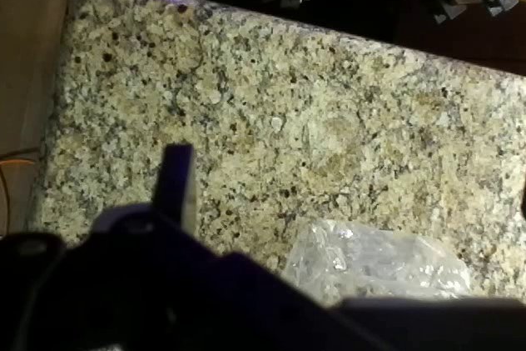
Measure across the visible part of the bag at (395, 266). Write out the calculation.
Physical size ≈ 14.9 cm
Opposite edges: (285, 259), (471, 272)
Apparent size = √((471 − 285)² + (272 − 259)²) = 186 px
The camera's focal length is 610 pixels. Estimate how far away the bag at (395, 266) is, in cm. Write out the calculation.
Depth = focal length × physical size ÷ apparent size = 610 × 14.9 ÷ 186 = 48.9 cm
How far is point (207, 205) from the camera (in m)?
0.49
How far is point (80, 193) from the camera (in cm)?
47.1
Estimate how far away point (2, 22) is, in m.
1.28
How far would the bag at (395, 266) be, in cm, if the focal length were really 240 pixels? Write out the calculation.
Depth = focal length × physical size ÷ apparent size = 240 × 14.9 ÷ 186 = 19.2 cm
